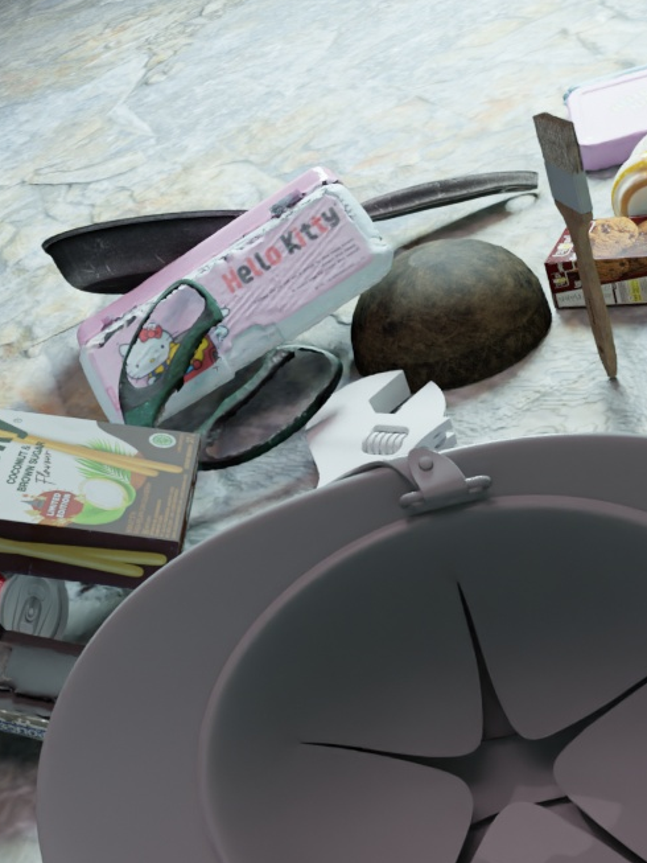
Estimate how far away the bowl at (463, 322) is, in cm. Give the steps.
Edge pixels: (352, 316), (551, 316)
Physical size parallel to the image plane ≈ 12.0 cm
Size in pixels = 551 - 352 = 199 px
Focal length ≈ 1210 px
Depth = focal length * physical size / size in pixels = 1210 * 12.0 / 199 = 73.0 cm
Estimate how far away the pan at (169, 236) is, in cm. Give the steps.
Edge pixels: (52, 258), (533, 189)
Physical size parallel to the image plane ≈ 34.7 cm
Size in pixels = sqrt((533 - 52)^2 + (258 - 189)^2) = 486 px
Depth = focal length * physical size / size in pixels = 1210 * 34.7 / 486 = 86.4 cm
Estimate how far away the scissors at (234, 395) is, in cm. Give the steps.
Edge pixels: (135, 323), (313, 417)
Physical size parallel to the image plane ≈ 11.4 cm
Size in pixels = sqrt((313 - 135)^2 + (417 - 323)^2) = 201 px
Depth = focal length * physical size / size in pixels = 1210 * 11.4 / 201 = 68.6 cm
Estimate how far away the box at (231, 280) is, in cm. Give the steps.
Edge pixels: (94, 395), (365, 210)
Physical size parallel to the image plane ≈ 20.7 cm
Size in pixels = sqrt((365 - 94)^2 + (395 - 210)^2) = 328 px
Depth = focal length * physical size / size in pixels = 1210 * 20.7 / 328 = 76.4 cm
